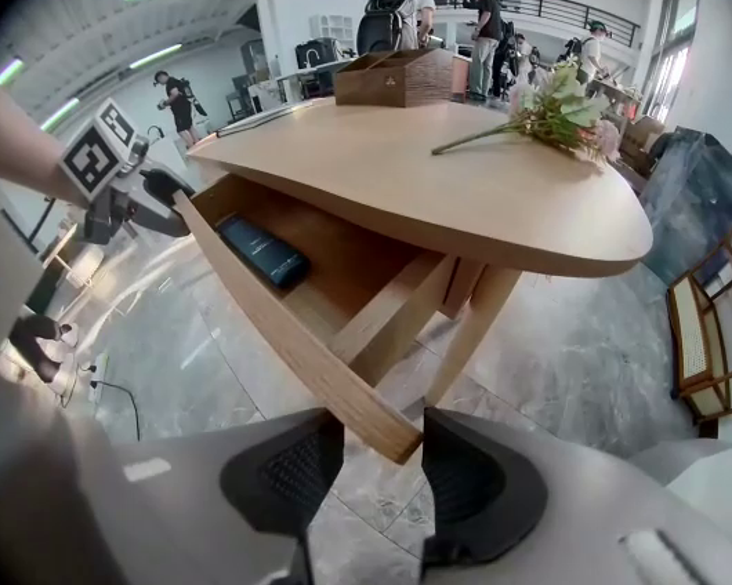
camera distance difference pixel (398, 467) vs pixel (420, 126): 15cm
